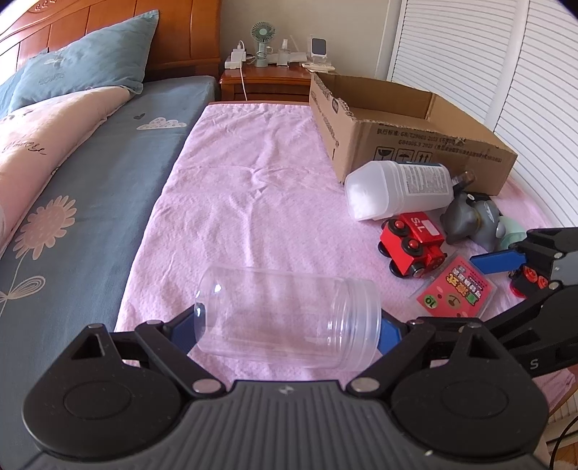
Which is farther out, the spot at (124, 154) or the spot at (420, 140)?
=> spot at (124, 154)
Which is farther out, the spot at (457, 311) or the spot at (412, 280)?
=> spot at (412, 280)
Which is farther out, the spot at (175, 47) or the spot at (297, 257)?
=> spot at (175, 47)
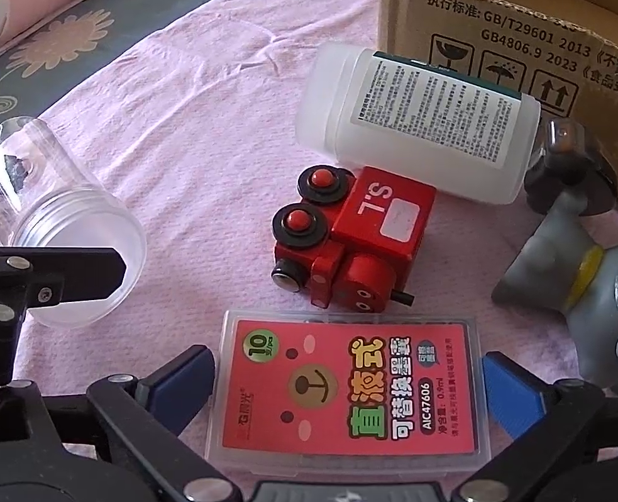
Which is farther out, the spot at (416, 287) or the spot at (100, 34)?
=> spot at (100, 34)
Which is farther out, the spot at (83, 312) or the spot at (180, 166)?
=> spot at (180, 166)
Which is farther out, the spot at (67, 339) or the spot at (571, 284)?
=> spot at (67, 339)
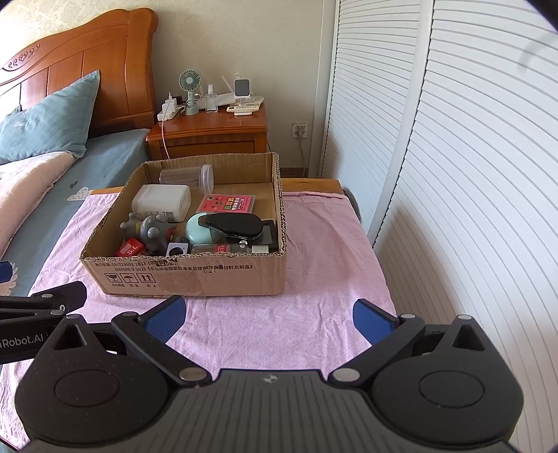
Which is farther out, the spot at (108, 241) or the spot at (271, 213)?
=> spot at (271, 213)
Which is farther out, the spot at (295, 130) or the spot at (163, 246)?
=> spot at (295, 130)
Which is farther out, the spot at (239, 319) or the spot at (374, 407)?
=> spot at (239, 319)
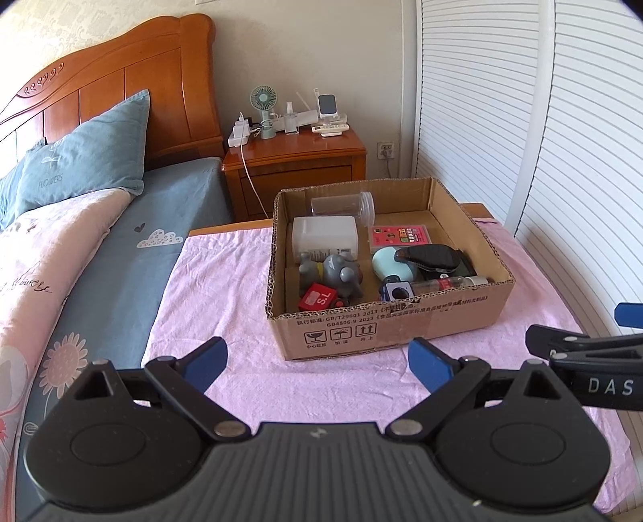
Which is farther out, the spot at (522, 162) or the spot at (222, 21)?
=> spot at (222, 21)
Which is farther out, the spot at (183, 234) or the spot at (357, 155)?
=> spot at (357, 155)
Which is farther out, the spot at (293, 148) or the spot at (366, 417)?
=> spot at (293, 148)
